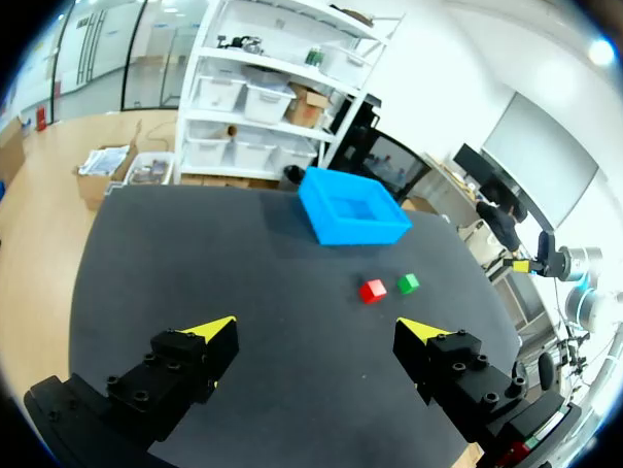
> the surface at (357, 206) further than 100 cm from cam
no
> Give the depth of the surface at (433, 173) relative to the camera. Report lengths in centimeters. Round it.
The camera is 283 cm from the surface at (433, 173).
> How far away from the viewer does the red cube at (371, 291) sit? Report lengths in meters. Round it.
I'd say 0.34 m.
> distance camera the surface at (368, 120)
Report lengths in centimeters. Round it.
172 cm.
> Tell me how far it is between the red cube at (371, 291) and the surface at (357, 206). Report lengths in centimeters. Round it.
approx 28 cm
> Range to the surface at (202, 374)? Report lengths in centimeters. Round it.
Looks like 6 cm.
